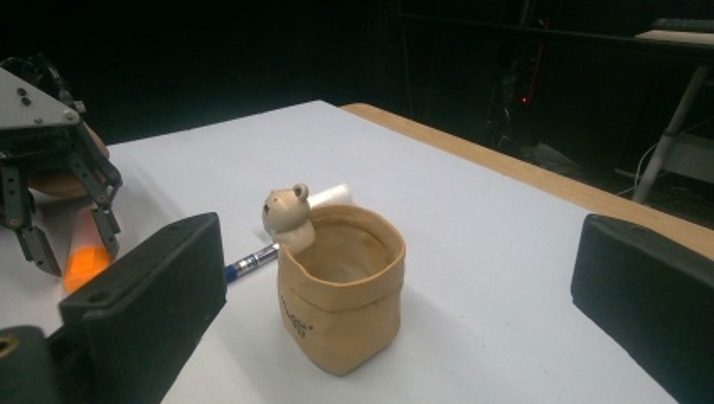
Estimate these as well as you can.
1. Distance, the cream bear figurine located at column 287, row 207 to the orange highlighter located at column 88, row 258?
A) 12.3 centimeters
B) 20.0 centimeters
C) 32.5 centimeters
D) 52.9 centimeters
B
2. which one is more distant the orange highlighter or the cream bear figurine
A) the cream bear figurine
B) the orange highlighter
B
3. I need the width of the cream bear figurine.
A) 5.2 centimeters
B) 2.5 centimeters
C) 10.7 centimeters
B
